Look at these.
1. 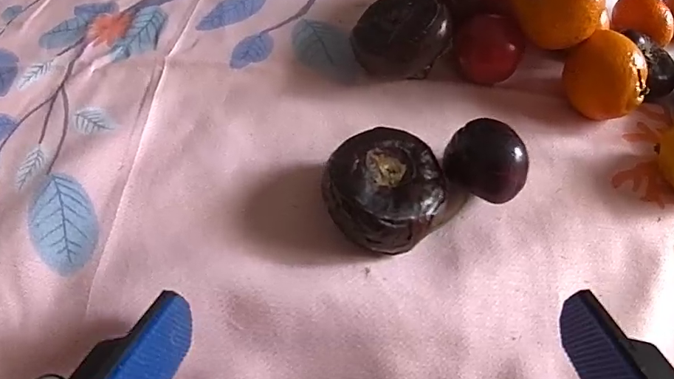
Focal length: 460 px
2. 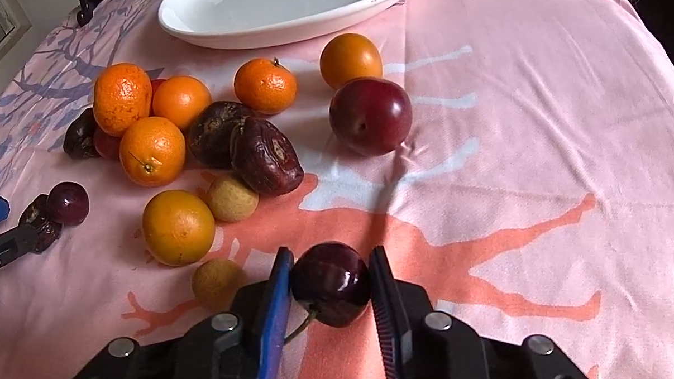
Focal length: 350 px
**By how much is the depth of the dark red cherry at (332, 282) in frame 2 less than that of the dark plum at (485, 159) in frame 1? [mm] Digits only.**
39

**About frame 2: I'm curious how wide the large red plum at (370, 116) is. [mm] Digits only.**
41

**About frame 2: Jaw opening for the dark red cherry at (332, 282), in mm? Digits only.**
28

